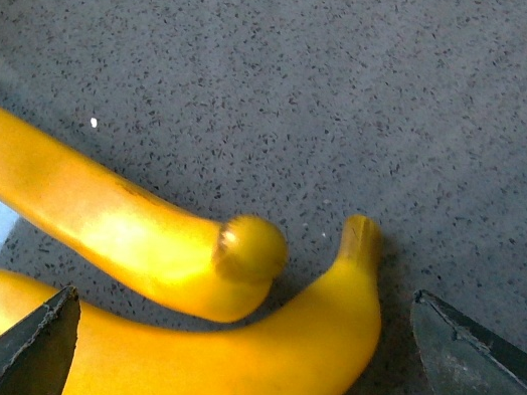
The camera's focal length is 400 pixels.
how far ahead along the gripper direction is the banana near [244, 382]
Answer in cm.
1.2 centimeters.
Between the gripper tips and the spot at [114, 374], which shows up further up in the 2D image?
The gripper tips.
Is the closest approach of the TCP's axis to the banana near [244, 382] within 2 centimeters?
No.
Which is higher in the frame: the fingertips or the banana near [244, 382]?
The fingertips.
